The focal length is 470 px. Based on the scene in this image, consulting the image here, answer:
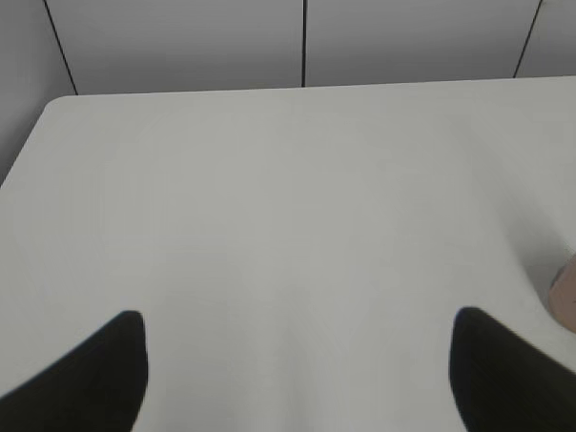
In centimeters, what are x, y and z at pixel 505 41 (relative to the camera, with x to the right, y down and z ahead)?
(36.2, -29.0, 77.9)

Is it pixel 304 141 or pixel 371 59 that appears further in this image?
pixel 371 59

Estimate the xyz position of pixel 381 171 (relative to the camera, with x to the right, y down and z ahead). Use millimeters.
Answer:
(115, -55, 574)

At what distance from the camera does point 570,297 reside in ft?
1.308

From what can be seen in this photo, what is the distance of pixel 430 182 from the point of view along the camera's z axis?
558mm

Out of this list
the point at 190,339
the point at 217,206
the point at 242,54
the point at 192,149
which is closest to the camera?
the point at 190,339

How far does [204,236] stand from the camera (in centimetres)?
49.1

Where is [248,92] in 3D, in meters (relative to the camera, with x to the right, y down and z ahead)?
(-0.061, -0.189, 0.715)

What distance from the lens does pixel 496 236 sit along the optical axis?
0.495m

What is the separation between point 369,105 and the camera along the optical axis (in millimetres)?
686

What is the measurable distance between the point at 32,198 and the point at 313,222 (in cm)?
31.9

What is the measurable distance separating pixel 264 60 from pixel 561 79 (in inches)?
19.05

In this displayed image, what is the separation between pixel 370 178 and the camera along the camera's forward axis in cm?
56.2

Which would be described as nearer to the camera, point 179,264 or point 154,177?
point 179,264

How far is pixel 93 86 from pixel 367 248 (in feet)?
2.059

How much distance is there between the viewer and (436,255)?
47.4cm

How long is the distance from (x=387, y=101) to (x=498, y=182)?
215mm

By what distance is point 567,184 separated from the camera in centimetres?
55.6

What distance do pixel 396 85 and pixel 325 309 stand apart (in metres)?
0.441

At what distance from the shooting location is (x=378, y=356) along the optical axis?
393 millimetres

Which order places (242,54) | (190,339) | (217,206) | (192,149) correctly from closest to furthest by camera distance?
(190,339)
(217,206)
(192,149)
(242,54)

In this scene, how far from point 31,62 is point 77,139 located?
0.565ft

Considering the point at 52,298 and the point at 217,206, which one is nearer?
the point at 52,298
